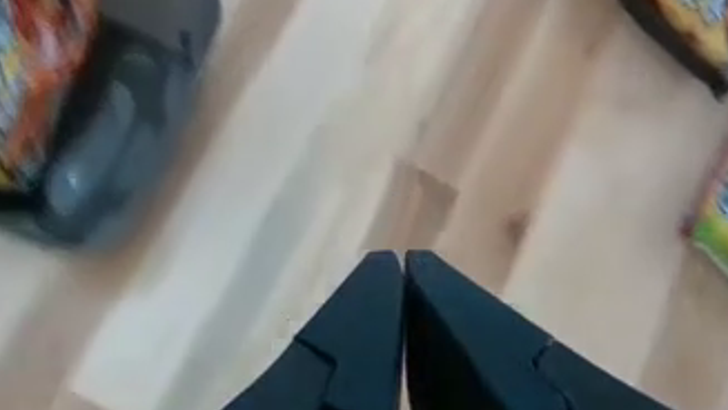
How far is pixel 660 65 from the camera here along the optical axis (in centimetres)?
44.5

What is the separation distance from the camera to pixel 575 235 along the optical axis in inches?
16.10

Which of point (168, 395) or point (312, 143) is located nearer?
point (168, 395)

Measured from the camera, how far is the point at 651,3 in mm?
413

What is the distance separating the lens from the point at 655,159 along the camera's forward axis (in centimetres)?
42.9

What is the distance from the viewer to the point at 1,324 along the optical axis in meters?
0.340

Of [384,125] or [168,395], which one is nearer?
[168,395]

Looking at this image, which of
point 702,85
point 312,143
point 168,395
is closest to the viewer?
point 168,395

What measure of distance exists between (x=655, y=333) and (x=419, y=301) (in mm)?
354

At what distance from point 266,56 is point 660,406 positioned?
358 millimetres

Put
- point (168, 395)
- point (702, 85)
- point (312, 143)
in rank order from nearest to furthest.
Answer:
point (168, 395)
point (312, 143)
point (702, 85)

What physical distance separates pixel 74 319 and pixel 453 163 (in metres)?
0.213

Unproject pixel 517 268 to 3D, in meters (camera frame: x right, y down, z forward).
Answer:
(0.083, 0.034, 0.398)

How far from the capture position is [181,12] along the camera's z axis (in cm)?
36.1

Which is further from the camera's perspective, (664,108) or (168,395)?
(664,108)

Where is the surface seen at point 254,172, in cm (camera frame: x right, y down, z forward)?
(-5.8, -1.8, 38.2)

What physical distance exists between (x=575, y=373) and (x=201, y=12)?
0.323m

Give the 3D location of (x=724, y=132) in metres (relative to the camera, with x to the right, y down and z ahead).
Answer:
(0.218, -0.044, 0.442)

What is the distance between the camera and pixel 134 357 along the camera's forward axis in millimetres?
349

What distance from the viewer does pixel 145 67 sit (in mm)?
380

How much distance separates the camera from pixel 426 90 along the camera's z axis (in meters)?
0.412

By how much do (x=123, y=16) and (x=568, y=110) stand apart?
0.845ft

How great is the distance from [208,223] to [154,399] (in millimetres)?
89
